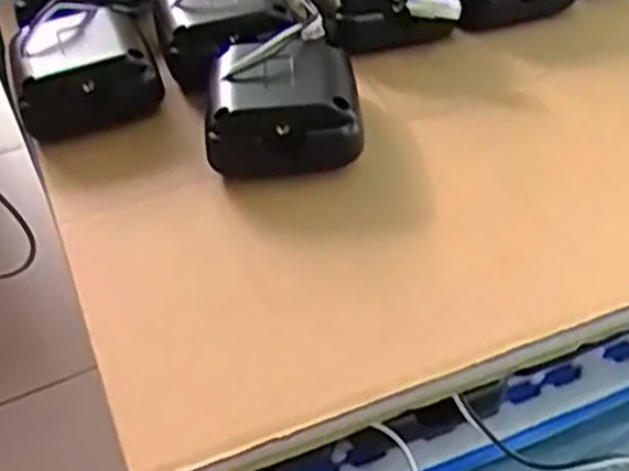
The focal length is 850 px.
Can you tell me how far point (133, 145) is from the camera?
39.3 centimetres

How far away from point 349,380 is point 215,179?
4.68 inches

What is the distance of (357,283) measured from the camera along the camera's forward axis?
12.45 inches

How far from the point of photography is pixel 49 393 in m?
1.303

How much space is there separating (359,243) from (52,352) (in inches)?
39.90

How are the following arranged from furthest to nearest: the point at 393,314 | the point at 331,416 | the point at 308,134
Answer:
the point at 308,134 → the point at 393,314 → the point at 331,416

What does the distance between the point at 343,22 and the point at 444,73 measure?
0.054 metres

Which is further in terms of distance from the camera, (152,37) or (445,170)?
(152,37)

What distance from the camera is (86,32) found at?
404 millimetres

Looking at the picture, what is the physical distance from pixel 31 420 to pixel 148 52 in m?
1.080

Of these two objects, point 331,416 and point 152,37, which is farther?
point 152,37

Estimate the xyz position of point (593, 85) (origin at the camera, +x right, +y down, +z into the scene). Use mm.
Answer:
(131, -71, 399)

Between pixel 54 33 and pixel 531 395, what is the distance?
0.268m

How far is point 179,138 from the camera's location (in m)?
0.397

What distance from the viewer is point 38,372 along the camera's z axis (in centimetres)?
126.3

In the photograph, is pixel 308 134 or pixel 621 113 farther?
pixel 621 113

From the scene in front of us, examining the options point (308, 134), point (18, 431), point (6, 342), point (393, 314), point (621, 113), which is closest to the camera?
point (393, 314)

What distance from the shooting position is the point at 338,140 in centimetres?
34.3

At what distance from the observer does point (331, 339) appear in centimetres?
29.8

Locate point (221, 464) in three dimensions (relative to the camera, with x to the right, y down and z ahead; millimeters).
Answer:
(-28, 70, 259)

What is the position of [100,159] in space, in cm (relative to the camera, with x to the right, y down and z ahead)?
(-9.9, -3.5, 39.3)

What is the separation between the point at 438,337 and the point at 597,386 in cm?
9.8

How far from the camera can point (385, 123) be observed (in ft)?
1.231
